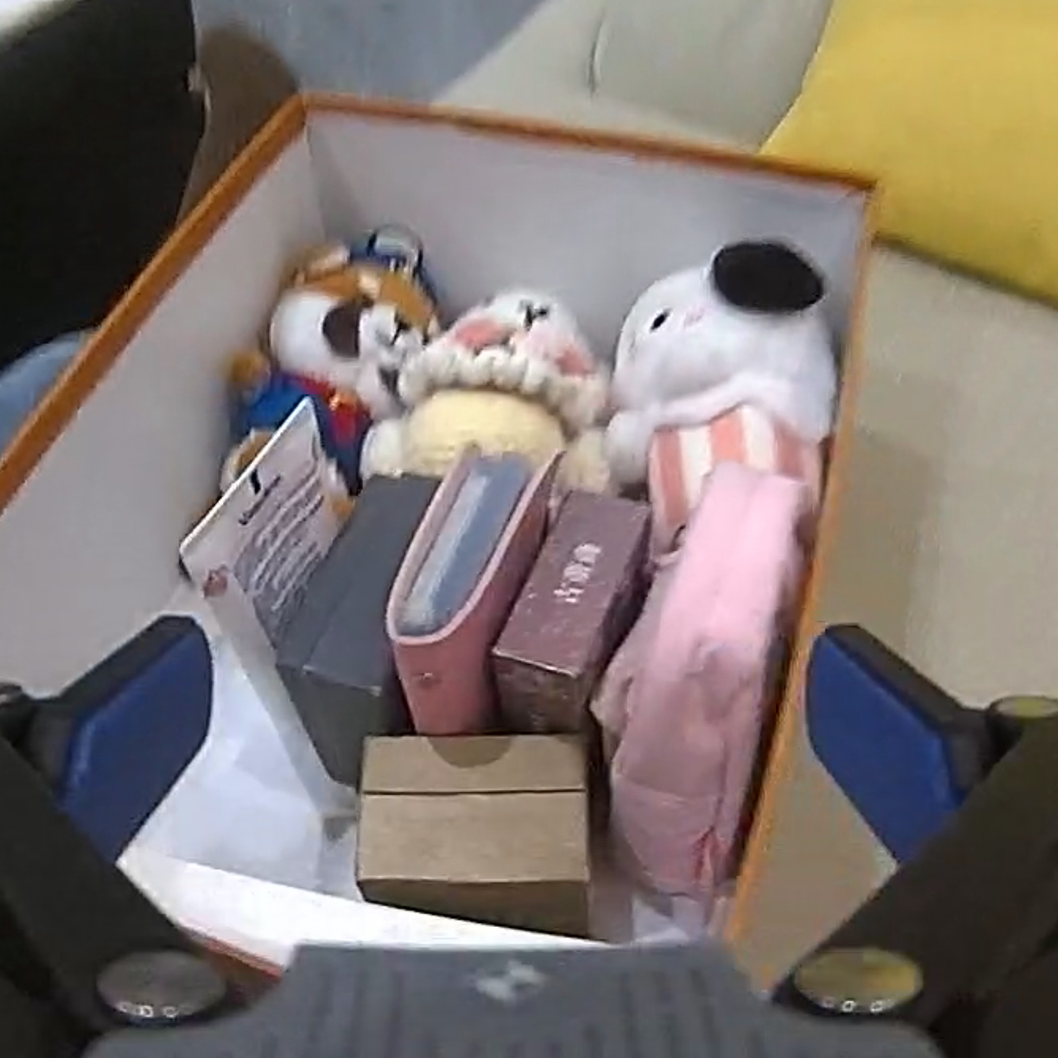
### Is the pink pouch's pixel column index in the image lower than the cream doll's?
no

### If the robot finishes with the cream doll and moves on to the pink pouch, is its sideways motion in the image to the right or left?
right

